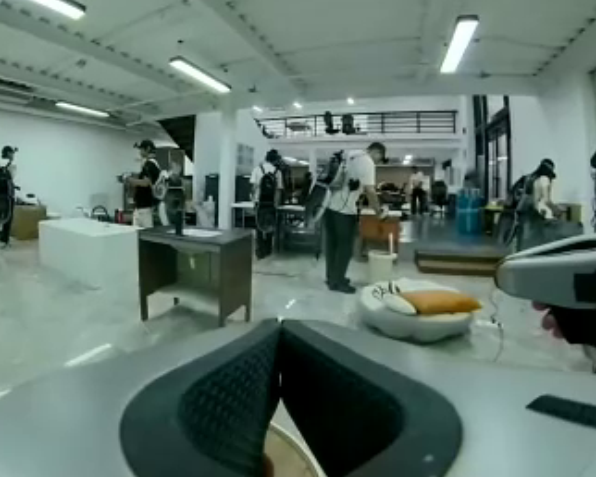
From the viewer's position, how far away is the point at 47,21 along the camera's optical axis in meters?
1.801

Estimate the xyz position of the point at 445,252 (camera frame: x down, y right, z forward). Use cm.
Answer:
(25.7, 224.4, 409.4)

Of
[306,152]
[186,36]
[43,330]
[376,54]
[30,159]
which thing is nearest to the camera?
[43,330]

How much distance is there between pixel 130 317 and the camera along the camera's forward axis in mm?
2190

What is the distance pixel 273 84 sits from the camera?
427.5cm

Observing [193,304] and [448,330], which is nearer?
[448,330]

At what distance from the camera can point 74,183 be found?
4.662 m

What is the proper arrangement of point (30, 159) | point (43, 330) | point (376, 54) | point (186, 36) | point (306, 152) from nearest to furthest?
point (43, 330), point (186, 36), point (376, 54), point (30, 159), point (306, 152)

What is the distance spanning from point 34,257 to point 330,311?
413.6 cm

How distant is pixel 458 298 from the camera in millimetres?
2045

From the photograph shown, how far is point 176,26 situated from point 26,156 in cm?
419.5

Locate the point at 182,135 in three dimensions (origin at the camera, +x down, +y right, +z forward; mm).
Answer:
(-2178, -2497, 5436)

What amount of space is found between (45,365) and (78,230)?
1.946 metres

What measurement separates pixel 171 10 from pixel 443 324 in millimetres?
3757

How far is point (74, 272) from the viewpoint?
2746 millimetres

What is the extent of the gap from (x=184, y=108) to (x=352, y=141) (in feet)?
13.009

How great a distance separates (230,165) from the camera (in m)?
5.188

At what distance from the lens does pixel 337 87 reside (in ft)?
14.113

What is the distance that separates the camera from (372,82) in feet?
13.498

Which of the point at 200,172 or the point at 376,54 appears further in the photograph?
the point at 200,172

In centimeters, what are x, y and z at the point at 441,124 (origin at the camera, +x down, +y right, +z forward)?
(-277.2, 369.1, 633.5)

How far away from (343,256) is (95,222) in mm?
3293

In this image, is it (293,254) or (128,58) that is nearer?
(128,58)
